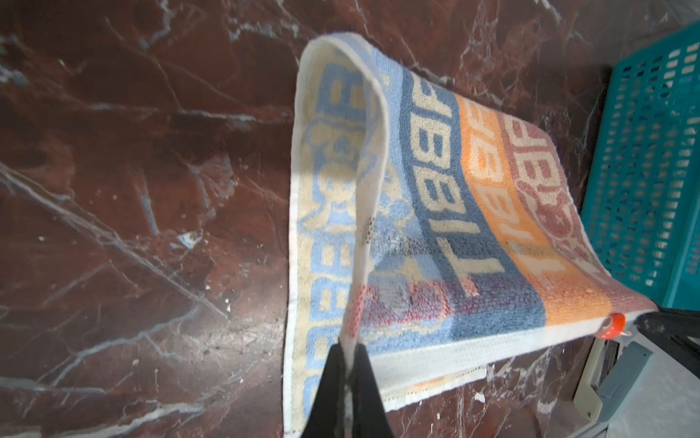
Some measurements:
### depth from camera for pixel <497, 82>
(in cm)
25.2 centimetres

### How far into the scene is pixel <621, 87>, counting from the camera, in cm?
32.1 centimetres

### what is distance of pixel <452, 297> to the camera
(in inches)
4.5 inches

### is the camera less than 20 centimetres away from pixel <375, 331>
Yes

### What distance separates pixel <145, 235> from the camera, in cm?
14.8 centimetres

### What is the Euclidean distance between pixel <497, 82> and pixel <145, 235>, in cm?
32.5 centimetres

